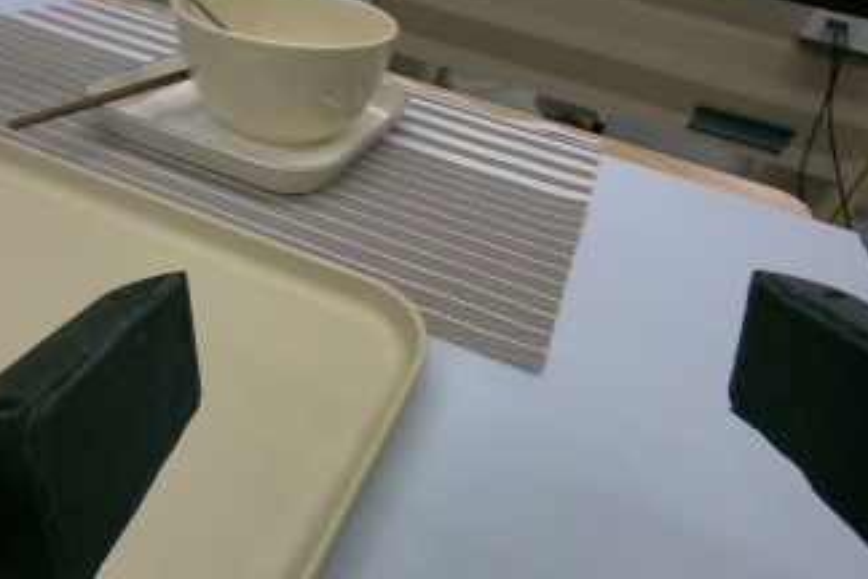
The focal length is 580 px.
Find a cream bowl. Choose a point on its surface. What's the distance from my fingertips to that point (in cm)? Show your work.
Where the fingertips would meet: at (460, 291), depth ≈ 11.2 cm
Cream bowl: at (287, 71), depth ≈ 27.9 cm
Forward = object depth - fingertip depth = 27.9 - 11.2 = 16.7 cm
Right of the fingertips ≈ -6.9 cm
Down from the fingertips ≈ -9.6 cm
Distance = √(forward² + right² + down²) = √(16.7² + (-6.9)² + (-9.6)²) = 20.5 cm
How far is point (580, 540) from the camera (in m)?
0.17
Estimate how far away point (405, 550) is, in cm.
15.7
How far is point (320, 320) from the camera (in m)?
0.22
